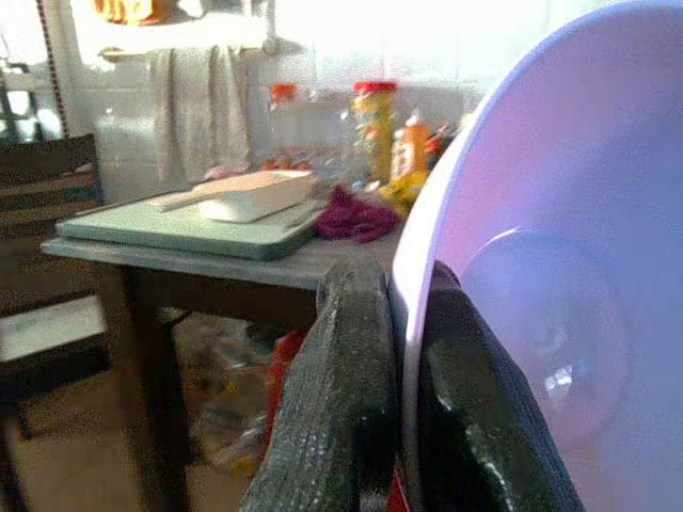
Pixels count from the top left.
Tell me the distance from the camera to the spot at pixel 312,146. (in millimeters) 1118 mm
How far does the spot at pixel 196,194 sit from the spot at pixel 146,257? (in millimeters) 106 mm
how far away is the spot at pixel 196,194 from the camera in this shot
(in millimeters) 587 mm
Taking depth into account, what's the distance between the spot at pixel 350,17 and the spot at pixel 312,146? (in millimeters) 321 mm
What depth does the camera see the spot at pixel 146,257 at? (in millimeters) 570 mm
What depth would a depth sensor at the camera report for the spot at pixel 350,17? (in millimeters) 1049 mm
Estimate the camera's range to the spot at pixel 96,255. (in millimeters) 600 mm
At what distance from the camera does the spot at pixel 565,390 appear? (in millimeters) 138 mm
